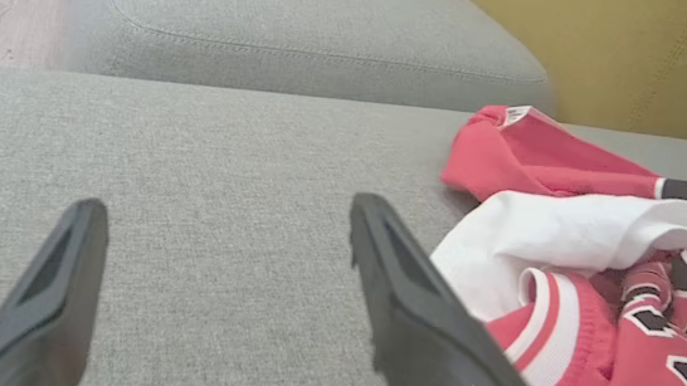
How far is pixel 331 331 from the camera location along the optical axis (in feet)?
0.81

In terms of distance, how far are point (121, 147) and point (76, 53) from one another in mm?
379

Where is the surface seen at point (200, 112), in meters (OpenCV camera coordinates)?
(-0.088, -0.050, 0.370)

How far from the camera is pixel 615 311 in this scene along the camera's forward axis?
9.81 inches

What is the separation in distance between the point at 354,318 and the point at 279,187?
0.290 feet

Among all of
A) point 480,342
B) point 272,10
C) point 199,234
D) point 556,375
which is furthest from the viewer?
point 272,10

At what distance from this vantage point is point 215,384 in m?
0.21

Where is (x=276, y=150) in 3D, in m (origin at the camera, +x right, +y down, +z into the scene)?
(-0.039, -0.024, 0.348)

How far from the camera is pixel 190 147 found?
1.066 feet

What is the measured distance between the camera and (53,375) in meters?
0.07

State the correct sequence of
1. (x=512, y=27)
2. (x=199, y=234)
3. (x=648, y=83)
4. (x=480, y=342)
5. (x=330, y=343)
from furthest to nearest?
(x=512, y=27), (x=648, y=83), (x=199, y=234), (x=330, y=343), (x=480, y=342)

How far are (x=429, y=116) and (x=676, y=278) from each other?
0.23m

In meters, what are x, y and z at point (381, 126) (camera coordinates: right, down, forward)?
(0.024, -0.045, 0.417)

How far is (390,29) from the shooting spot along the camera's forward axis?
2.284ft

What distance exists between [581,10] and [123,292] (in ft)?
2.45

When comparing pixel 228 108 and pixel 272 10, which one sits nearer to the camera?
pixel 228 108

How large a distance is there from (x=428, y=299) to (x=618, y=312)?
0.18 meters

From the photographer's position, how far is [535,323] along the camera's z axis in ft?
0.74

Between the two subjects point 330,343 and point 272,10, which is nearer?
point 330,343

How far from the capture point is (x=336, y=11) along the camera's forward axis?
2.225ft

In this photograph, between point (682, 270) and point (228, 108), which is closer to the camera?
point (682, 270)

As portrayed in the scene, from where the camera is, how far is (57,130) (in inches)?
11.97
